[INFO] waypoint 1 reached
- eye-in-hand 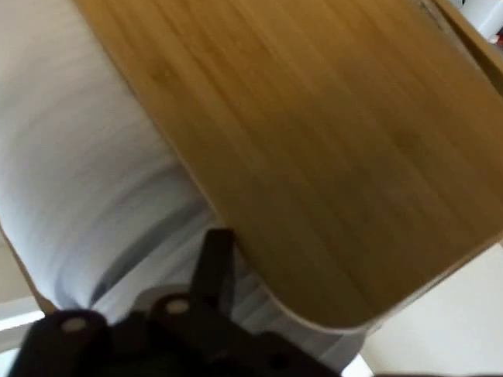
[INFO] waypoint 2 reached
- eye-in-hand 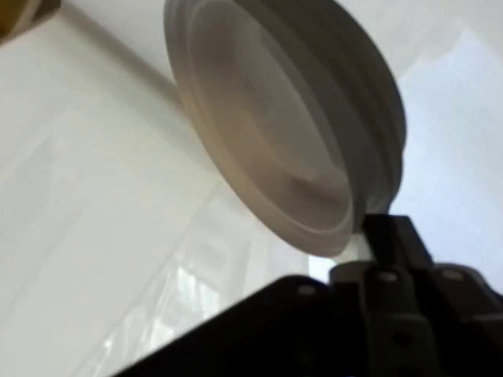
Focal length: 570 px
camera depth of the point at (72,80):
876 millimeters
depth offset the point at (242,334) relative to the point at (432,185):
-882 millimeters
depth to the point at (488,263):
977 millimeters
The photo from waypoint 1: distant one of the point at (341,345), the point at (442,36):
the point at (442,36)
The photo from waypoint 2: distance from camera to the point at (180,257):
863 millimeters
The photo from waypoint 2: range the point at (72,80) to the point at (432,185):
619 millimeters
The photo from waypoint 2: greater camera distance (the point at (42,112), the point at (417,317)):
the point at (42,112)
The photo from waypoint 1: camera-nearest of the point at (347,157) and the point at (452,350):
the point at (347,157)
